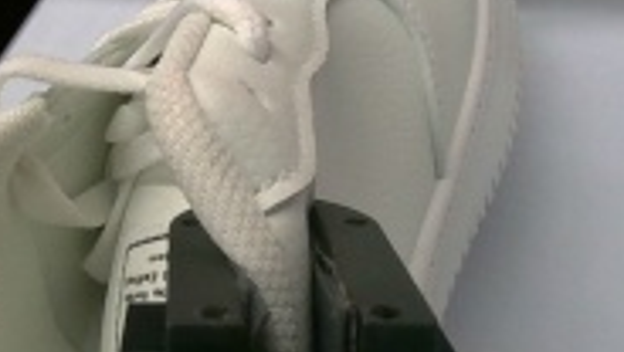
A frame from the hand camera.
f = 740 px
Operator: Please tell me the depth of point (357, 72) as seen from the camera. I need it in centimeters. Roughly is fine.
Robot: 15cm, roughly.
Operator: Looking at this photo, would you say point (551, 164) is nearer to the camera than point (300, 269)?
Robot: No
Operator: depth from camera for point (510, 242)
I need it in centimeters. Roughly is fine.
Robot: Its depth is about 22cm.
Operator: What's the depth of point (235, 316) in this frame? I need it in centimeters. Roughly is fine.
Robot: It's about 8cm away.
